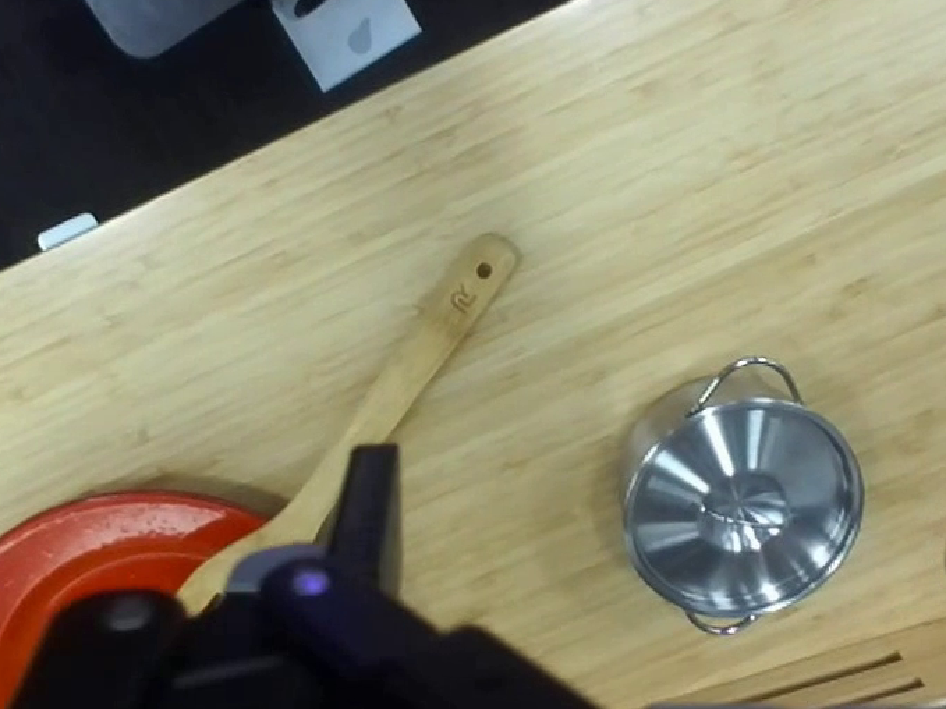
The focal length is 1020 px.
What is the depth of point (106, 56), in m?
1.28
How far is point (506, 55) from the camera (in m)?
0.49
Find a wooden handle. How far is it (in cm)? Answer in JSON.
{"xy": [478, 273], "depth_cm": 51.5}
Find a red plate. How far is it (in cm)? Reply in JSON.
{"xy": [120, 541], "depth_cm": 53.7}
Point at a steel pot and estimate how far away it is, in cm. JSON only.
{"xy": [746, 489], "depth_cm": 50.3}
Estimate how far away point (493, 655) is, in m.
0.10
